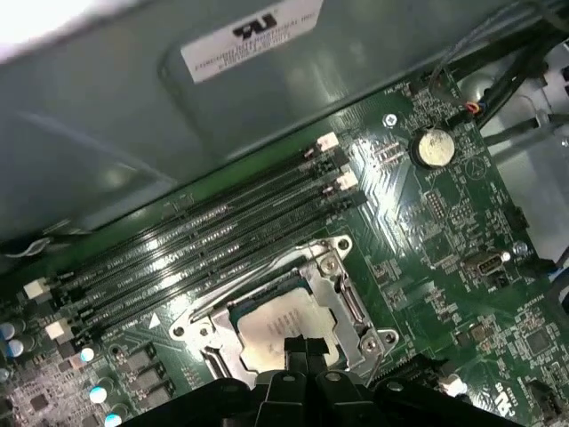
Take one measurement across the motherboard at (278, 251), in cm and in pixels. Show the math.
True size ≈ 25.3 cm
Edges: (58, 252), (534, 251)
Apparent size = √((534 - 58)² + (252 - 251)²) = 476 px
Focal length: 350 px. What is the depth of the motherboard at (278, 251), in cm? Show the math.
Distance from the camera = focal length × true size / apparent size = 350 × 25.3 / 476 = 18.6 cm
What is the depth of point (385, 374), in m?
0.188
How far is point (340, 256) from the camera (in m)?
0.184
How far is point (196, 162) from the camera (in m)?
0.150
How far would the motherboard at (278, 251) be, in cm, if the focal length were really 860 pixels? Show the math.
Distance from the camera = focal length × true size / apparent size = 860 × 25.3 / 476 = 45.7 cm
